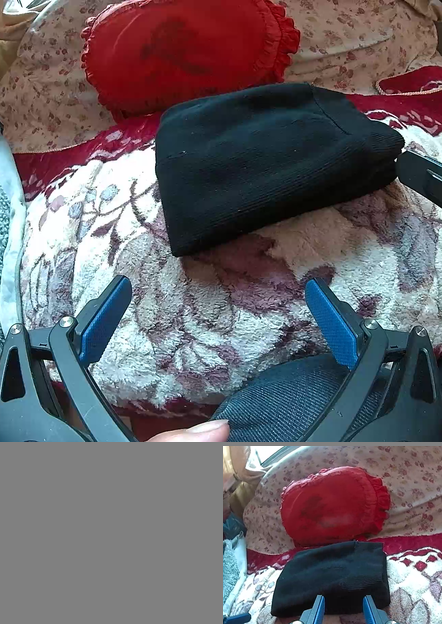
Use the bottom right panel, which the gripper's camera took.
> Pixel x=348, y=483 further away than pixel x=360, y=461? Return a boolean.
false
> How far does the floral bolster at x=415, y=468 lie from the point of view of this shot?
0.42 metres
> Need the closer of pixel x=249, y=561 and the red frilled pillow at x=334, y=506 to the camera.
the red frilled pillow at x=334, y=506
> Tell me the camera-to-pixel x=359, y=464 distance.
0.50 metres
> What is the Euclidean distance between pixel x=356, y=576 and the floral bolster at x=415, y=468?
0.54 metres
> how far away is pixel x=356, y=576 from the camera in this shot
0.16 metres
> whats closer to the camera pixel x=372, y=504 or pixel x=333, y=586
pixel x=333, y=586
